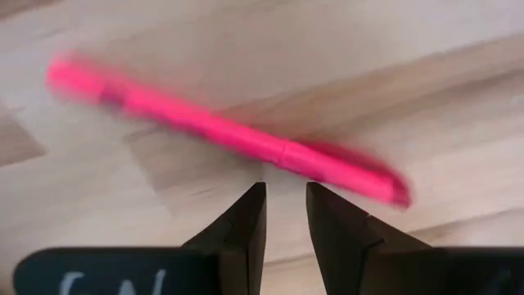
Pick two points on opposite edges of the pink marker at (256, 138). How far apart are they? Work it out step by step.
Real size ≈ 15.0 cm
Edge pixels: (47, 68), (409, 190)
Size in pixels = sqrt((409 - 47)^2 + (190 - 68)^2) = 382 px
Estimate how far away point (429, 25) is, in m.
0.086
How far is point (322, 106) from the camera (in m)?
0.099
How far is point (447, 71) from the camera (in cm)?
9.6
